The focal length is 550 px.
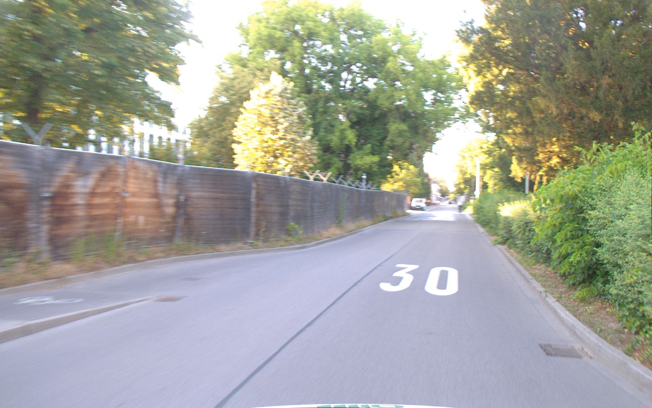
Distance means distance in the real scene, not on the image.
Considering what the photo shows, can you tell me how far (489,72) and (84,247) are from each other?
540 inches

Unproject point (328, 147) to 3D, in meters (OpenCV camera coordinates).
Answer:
(-0.24, -4.32, 46.34)

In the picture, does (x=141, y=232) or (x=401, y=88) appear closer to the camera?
(x=141, y=232)

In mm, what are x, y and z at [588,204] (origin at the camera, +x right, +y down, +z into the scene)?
(4405, 59, 9383)

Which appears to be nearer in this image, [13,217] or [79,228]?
[13,217]

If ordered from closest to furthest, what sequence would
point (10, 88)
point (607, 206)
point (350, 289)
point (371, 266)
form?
1. point (607, 206)
2. point (350, 289)
3. point (10, 88)
4. point (371, 266)

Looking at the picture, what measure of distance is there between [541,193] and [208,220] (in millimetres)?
9379

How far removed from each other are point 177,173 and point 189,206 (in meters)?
0.99

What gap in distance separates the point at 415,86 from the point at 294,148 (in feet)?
60.0

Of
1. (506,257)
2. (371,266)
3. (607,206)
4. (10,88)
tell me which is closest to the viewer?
(607,206)

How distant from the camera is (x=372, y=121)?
42614mm

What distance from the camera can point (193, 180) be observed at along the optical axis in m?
15.1

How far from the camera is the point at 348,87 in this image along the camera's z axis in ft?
142

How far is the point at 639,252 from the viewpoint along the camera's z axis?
572 cm

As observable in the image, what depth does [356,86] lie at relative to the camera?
1567 inches

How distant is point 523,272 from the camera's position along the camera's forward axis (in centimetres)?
1141

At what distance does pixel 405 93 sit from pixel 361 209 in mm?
10447

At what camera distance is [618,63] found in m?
14.0

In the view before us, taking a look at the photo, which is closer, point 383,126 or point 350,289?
point 350,289

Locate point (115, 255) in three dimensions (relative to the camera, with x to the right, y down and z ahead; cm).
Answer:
(-477, 115, 1212)

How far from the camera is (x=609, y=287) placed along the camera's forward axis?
25.9 feet

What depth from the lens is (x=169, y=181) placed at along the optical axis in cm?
1423

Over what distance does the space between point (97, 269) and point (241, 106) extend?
1876 centimetres
